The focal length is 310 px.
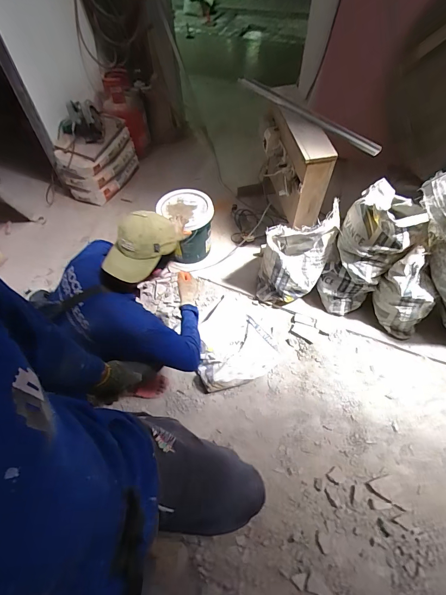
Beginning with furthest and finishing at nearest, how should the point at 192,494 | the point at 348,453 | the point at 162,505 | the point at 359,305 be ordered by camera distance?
the point at 359,305 > the point at 348,453 > the point at 192,494 > the point at 162,505

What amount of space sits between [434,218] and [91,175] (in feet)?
6.940

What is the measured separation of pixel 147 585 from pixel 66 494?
1.229m

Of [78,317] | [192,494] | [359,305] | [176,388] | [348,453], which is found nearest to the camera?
[192,494]

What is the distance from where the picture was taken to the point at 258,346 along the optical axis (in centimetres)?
160.4

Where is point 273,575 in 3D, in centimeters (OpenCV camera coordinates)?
(18.1, 100.1, 113.4)

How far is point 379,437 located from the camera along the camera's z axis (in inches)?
54.95

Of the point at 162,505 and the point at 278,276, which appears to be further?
the point at 278,276

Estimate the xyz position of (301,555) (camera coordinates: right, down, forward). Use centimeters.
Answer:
(29.1, 95.2, 116.4)

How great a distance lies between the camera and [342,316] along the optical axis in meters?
1.735

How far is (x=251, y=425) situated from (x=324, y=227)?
950 mm

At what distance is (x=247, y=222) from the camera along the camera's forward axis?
2.152 meters

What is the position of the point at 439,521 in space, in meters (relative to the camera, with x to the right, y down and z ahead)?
(0.832, 0.860, 1.209)

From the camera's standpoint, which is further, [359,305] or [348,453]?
[359,305]

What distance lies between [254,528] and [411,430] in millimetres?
805

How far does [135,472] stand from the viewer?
471 millimetres

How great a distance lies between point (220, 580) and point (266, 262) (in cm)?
133.1

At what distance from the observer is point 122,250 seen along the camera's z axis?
1.007 m

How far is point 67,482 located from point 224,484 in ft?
1.533

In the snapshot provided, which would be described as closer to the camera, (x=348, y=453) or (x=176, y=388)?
(x=348, y=453)

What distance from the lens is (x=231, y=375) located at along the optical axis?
57.53 inches

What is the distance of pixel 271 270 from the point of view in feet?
5.425

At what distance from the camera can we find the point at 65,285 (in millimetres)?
1127
